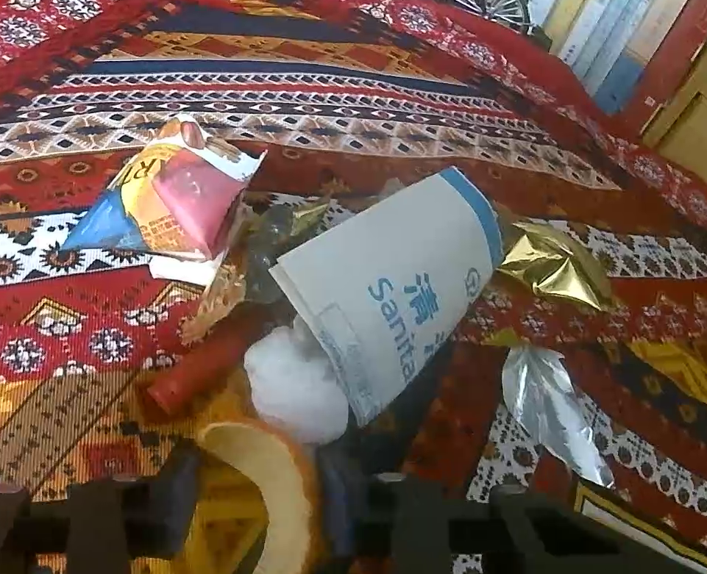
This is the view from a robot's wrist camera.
Q: Looking at this photo, what's the depth of the spot at (427, 167)? In meters, please. Just the number.
A: 0.283
Q: Looking at this photo, what's the depth of the spot at (340, 6)? In meters, please. Just the number.
A: 0.362
Q: Looking at this photo, what's the depth of the spot at (226, 471)? In meters, please. Just the number.
A: 0.166
Q: Looking at this photo, what's the depth of the spot at (373, 148)? In meters, please. Just the number.
A: 0.279
Q: Looking at this photo, what's the depth of the spot at (161, 346)? In meters, please. Just the number.
A: 0.182
Q: Looking at this photo, what's the depth of the spot at (92, 379)? In meters, please. Just the number.
A: 0.168
Q: So how far is the spot at (161, 346) from the spot at (373, 148)? In meters, please. Just the number.
A: 0.155
